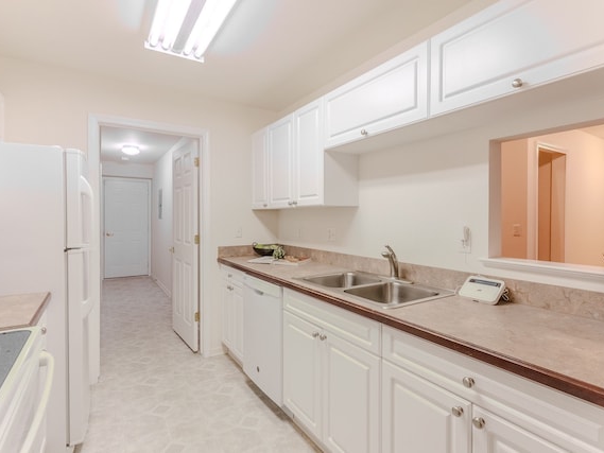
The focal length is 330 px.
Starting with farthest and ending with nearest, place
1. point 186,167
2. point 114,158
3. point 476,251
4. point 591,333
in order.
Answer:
point 114,158 > point 186,167 > point 476,251 > point 591,333

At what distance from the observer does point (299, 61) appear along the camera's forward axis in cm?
239

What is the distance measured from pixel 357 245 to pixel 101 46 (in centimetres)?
225

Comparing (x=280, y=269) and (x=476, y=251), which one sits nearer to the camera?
(x=476, y=251)

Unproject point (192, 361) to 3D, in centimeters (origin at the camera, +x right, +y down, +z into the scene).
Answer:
(-99, 123, 300)

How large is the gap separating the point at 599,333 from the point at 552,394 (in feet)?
1.50

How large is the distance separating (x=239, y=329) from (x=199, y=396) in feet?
1.83

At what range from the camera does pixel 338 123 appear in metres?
2.14

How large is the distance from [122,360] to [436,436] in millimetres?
2860

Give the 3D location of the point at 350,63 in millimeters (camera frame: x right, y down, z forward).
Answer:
(362, -1200, 2378)

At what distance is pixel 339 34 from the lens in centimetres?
201

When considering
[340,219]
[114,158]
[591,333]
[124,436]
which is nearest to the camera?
[591,333]

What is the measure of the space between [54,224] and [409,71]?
1958 mm

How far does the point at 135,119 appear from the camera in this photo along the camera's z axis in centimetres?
283

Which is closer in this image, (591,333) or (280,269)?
(591,333)

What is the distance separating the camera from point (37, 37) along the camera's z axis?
83.6 inches

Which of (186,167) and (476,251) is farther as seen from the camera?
(186,167)

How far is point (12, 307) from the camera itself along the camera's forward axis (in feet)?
4.76

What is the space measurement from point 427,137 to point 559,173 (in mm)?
1784

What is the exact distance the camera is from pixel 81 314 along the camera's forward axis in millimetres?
1778

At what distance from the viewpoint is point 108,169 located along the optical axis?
6.69 metres

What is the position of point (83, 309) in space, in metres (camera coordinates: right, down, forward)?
(-1.20, 0.46, 1.83)

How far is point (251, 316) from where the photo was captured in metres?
2.49
